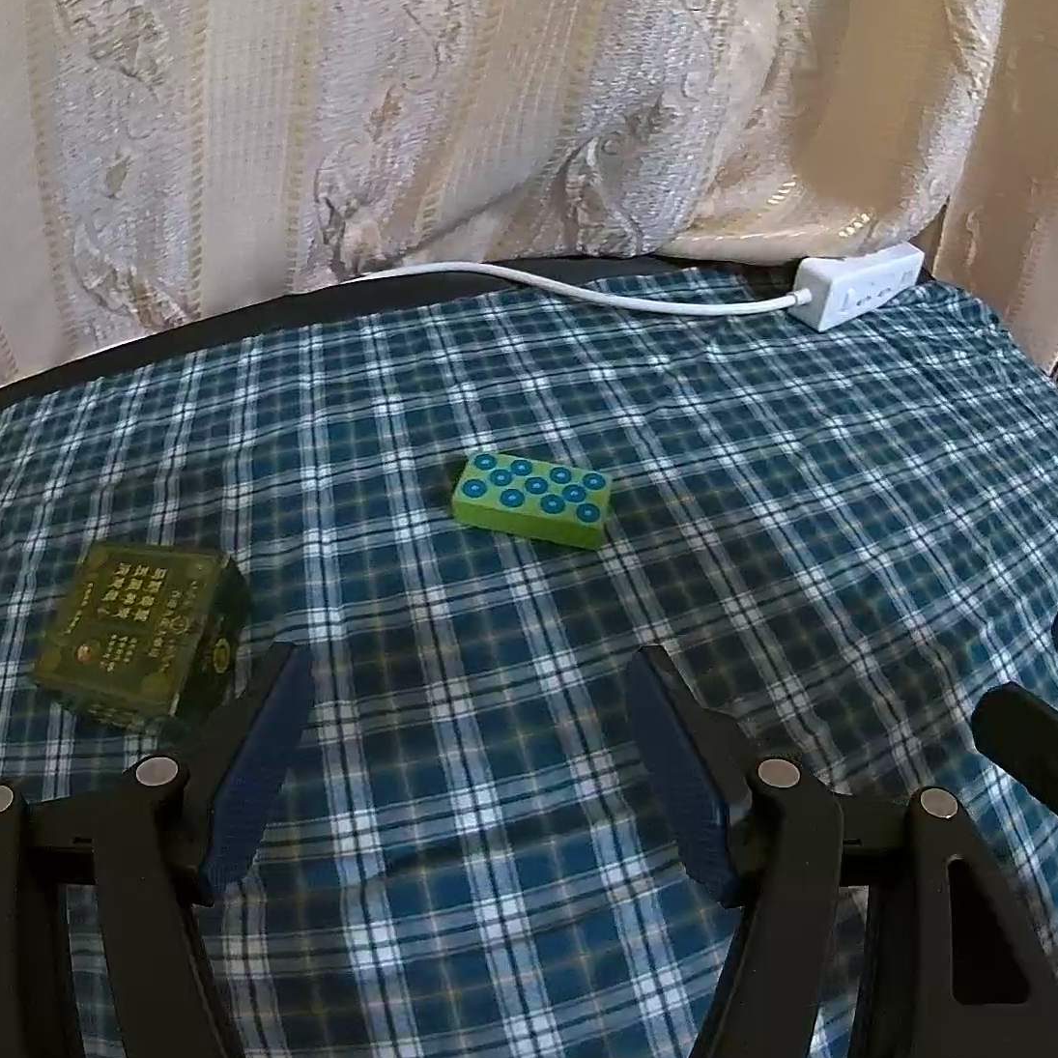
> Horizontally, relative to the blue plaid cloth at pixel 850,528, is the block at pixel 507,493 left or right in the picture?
left
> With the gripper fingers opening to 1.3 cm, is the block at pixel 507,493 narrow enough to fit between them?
no
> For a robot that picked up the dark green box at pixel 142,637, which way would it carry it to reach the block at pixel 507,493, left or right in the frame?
right
